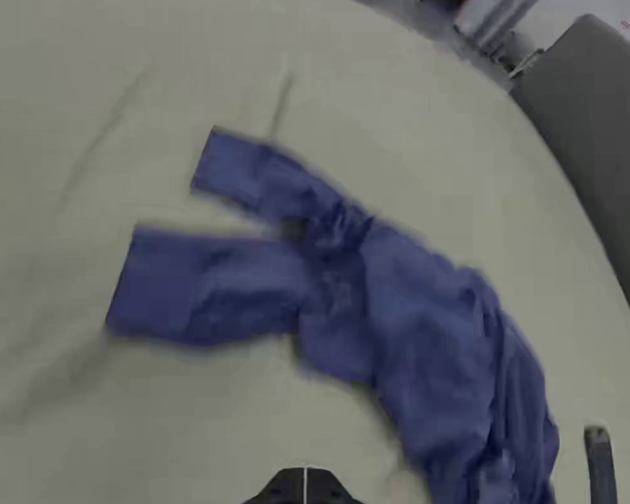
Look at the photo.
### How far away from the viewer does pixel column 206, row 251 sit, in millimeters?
250 millimeters

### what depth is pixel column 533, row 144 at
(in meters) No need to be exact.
0.94 meters

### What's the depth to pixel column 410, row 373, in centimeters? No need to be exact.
23 centimeters

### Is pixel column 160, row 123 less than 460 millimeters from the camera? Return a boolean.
true

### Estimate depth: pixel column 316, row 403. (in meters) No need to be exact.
0.23 meters

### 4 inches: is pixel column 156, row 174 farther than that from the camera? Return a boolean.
true

